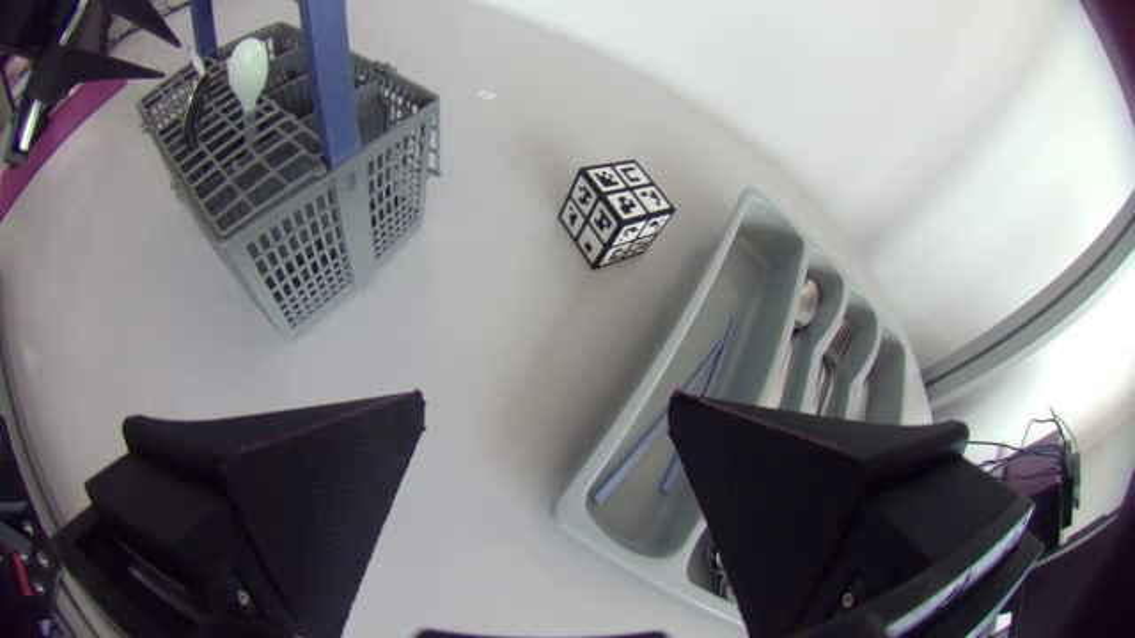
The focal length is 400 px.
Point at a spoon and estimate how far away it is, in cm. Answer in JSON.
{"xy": [250, 54], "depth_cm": 13.5}
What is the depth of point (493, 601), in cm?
18.8
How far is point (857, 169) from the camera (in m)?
0.495
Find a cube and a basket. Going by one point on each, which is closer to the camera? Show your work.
Cube: pixel (616, 211), depth ~ 28.7 cm
Basket: pixel (302, 222), depth ~ 16.9 cm
Compare the depths: 16.9 < 28.7
Closer: basket
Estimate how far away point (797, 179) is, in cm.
56.3
